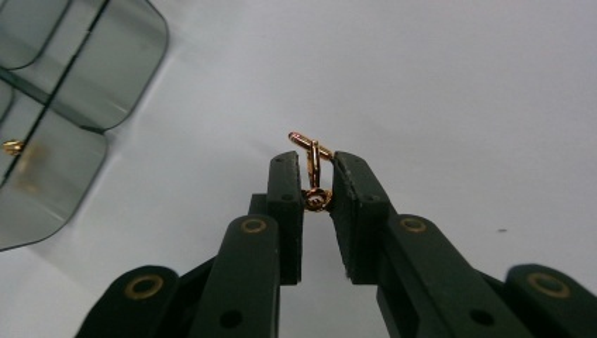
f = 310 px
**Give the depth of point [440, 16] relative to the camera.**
The depth is 0.143 m.

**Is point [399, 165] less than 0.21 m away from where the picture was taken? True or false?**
True

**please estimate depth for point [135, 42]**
It's roughly 0.151 m from the lens.

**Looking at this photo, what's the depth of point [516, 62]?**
I'd say 0.139 m.

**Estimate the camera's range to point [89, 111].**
Looks like 0.150 m.

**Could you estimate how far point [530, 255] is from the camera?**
Looks like 0.136 m.

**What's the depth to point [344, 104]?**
Estimated at 0.145 m.

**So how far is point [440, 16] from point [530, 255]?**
I'd say 0.118 m.

